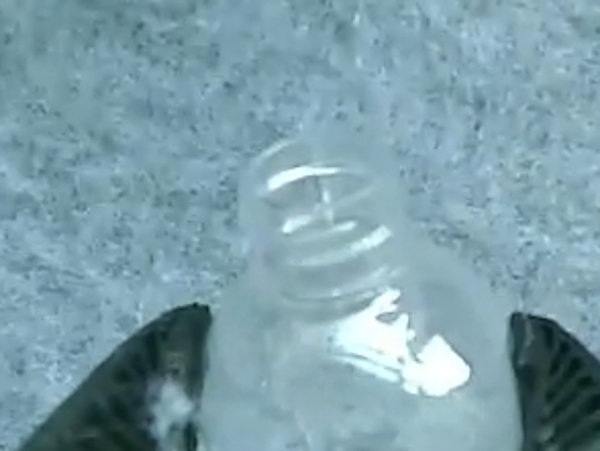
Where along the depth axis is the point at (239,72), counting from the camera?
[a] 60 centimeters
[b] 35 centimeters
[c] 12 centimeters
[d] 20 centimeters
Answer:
d
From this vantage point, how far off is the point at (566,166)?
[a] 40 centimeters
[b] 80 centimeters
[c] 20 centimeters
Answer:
c
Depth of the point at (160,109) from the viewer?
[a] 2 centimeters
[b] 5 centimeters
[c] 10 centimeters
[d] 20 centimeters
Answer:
d
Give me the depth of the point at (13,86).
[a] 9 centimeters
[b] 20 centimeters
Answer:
b
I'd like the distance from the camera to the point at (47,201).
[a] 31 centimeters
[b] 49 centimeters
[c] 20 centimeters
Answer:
c
